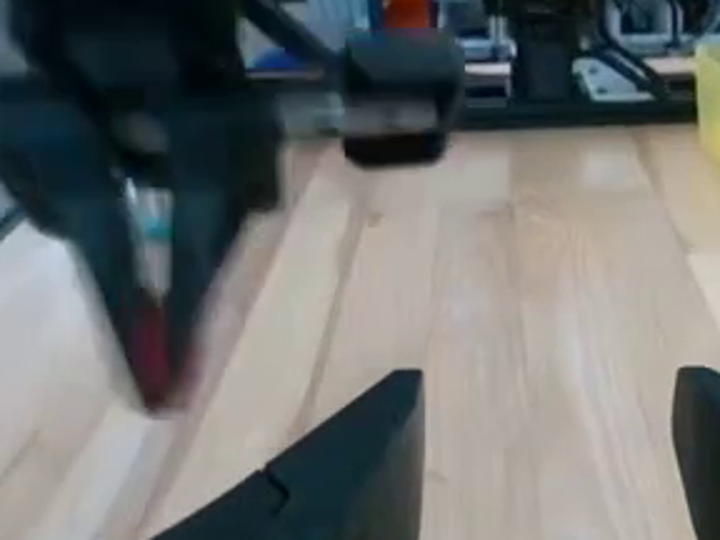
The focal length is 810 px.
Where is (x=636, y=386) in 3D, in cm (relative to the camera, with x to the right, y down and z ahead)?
(12.2, 5.1, 34.3)

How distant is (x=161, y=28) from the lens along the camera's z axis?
7.91 inches

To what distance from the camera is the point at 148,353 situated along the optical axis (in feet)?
0.629

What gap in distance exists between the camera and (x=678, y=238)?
0.451 m

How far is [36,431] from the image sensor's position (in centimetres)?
36.7

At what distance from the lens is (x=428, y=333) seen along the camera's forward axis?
1.303ft

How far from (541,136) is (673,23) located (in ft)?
5.572

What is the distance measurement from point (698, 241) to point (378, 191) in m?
0.216

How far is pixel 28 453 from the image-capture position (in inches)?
13.95

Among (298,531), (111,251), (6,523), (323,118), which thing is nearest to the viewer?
(298,531)

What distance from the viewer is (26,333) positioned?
440 mm

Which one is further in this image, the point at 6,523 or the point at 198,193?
the point at 6,523

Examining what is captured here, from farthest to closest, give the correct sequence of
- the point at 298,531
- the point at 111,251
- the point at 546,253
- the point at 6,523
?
1. the point at 546,253
2. the point at 6,523
3. the point at 111,251
4. the point at 298,531

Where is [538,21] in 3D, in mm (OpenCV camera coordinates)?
(137, -190, 601)

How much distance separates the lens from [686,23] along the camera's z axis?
205.8 centimetres

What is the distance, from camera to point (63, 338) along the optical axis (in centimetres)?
43.1

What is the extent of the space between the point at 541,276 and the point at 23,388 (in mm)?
260

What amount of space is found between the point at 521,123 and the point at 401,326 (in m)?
0.287

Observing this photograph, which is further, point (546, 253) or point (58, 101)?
point (546, 253)

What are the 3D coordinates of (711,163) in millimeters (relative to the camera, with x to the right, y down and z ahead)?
(246, -74, 536)

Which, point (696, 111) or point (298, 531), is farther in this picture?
point (696, 111)

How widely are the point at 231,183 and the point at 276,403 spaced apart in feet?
0.556

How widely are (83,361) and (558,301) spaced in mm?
236
